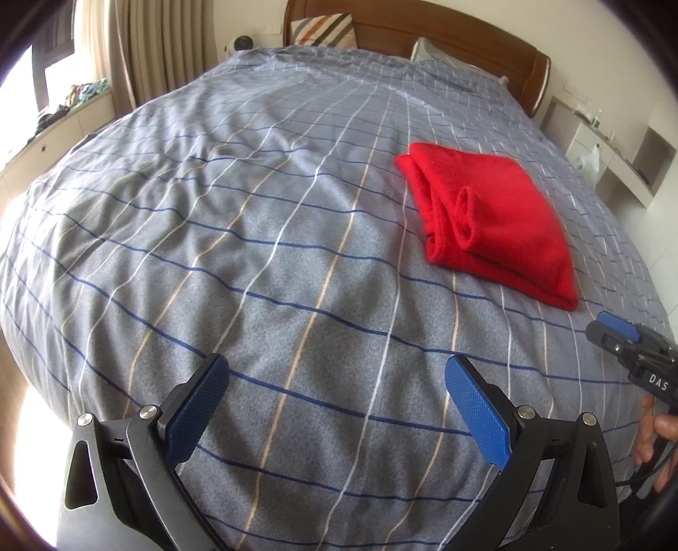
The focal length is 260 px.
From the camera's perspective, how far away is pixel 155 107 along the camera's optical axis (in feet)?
1.288

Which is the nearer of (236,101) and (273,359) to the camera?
(273,359)

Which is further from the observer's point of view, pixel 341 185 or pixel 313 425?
pixel 341 185

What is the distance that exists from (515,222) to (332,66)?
0.985m

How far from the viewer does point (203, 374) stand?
3.32 inches

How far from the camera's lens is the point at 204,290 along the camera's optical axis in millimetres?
158

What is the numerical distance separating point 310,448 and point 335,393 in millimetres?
35

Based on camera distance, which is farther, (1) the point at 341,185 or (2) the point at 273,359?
(1) the point at 341,185

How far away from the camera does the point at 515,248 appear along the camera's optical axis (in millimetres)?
191

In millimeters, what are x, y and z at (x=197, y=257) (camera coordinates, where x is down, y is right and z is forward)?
(-19, -103, 176)

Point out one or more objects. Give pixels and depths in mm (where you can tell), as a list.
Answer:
- red garment (495,221): 206 mm
- bed (254,221): 211 mm
- headboard (466,38)
- pillows (323,30)
- window-side ledge (66,121)

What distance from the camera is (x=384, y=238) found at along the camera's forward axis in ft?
0.668

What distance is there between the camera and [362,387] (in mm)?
141

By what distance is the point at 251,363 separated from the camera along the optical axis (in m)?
0.138

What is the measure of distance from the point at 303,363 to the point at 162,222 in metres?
0.180

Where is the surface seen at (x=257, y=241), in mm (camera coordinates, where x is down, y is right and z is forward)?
(-31, -61, 197)

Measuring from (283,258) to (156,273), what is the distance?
0.323 ft

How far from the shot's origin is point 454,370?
0.319 ft
